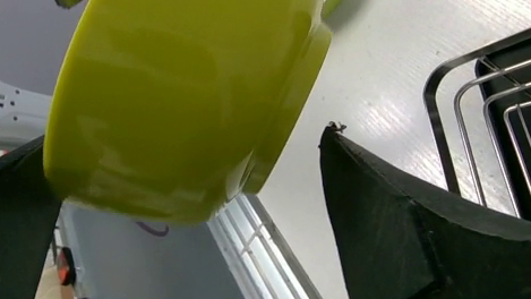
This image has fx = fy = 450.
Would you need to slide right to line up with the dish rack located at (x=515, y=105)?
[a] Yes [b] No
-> [a]
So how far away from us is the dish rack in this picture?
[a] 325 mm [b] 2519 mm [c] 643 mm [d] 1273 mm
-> [a]
